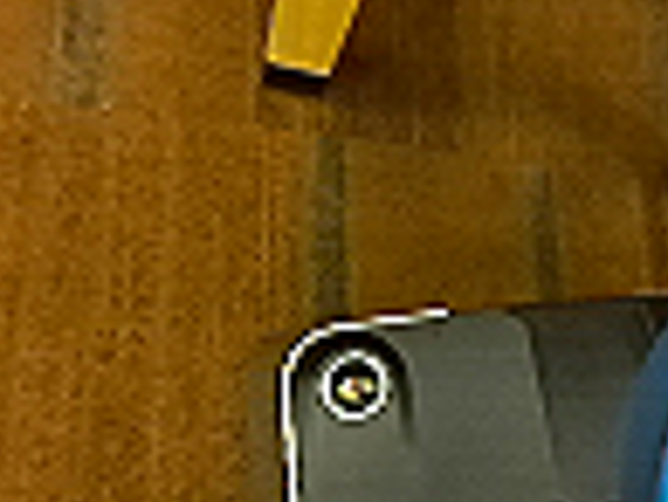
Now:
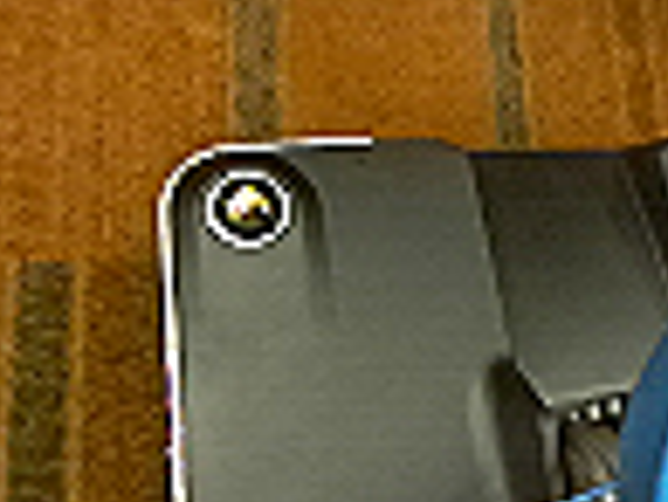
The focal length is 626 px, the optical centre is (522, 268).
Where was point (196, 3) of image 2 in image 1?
[265, 155]
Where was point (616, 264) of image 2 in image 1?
hidden
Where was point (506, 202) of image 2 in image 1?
[553, 356]
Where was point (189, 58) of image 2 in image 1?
[258, 205]
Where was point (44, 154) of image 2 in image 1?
[132, 299]
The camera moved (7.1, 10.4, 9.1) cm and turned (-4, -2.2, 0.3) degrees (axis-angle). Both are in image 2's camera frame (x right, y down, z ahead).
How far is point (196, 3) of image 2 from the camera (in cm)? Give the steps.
In image 1: (265, 155)
Lens distortion: small
With the camera's turn undone = (265, 155) rotated by (4, 2.2, -0.3) degrees = (288, 113)
Parallax in y = 113 - 3 = 110 px
Pixels from centre = 113 - 268 = -155 px
Depth = (focal length * move down - pixels from centre * move ahead) / parallax = (626 * 10.4 - (-155) * 9.1) / 110 = (6510.4 - (-1410.5)) / 110 = 7920.9 / 110 = 72.0 cm
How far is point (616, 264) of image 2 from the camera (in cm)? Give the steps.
In image 1: hidden, so can't triangulate
Estimated depth ~ 57.0 cm
